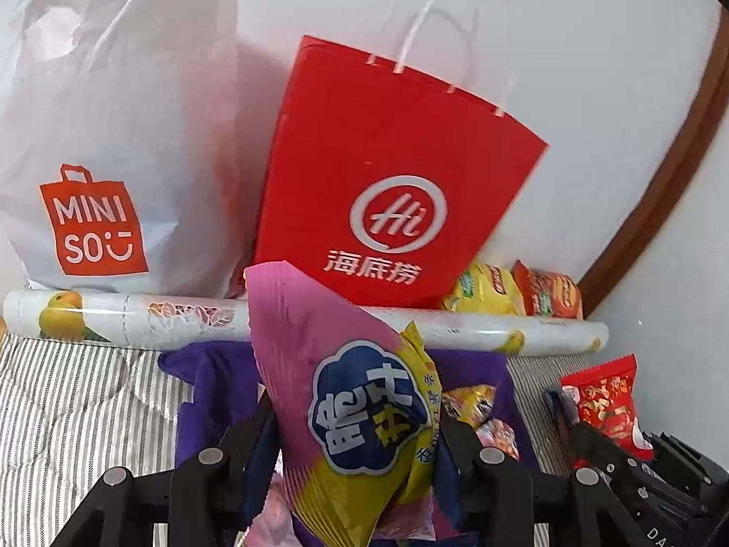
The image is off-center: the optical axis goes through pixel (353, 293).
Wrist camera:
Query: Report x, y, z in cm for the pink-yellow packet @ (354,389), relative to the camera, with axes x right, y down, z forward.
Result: [0.1, 2.1, 8.5]
